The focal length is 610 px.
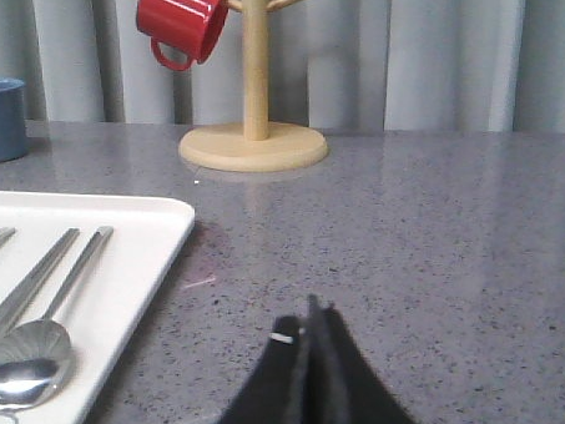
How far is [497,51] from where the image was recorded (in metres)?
0.663

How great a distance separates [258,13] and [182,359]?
37.2 centimetres

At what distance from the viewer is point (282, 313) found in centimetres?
33.1

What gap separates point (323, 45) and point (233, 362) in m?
0.461

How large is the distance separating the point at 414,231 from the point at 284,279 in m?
0.118

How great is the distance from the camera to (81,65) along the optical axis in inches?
27.87

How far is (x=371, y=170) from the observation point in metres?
0.567

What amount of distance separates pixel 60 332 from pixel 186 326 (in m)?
0.061

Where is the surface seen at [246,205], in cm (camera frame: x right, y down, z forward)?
(-2.8, -0.5, 48.4)

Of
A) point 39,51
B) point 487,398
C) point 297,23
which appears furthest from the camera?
point 39,51

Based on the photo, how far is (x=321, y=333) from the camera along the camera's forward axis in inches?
4.04

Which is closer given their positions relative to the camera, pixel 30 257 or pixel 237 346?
pixel 237 346

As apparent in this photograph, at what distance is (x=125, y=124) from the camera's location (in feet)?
2.369

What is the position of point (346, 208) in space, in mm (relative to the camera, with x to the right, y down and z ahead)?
(50, -2, 476)

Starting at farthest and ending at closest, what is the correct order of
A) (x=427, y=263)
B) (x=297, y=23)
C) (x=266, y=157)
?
(x=297, y=23) > (x=266, y=157) > (x=427, y=263)

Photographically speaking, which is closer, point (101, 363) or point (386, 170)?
point (101, 363)

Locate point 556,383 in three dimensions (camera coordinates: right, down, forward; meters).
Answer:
(0.123, 0.077, 0.277)

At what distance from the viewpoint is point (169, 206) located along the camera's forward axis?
1.465 ft

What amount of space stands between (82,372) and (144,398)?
0.035m

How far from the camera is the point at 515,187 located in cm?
52.5

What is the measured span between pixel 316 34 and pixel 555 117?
0.290m

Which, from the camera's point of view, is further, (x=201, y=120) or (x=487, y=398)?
(x=201, y=120)

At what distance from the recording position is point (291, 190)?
515 millimetres
